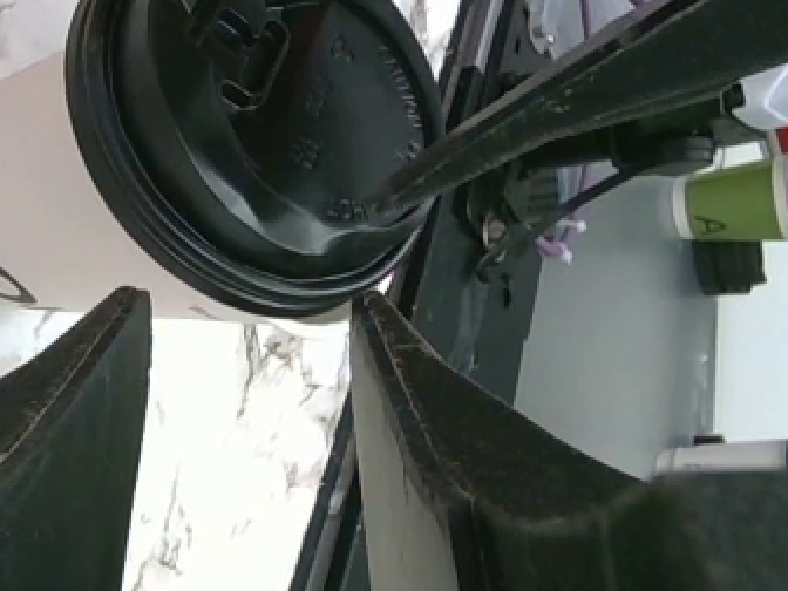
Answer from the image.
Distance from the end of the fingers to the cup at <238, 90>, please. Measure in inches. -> 2.0 inches
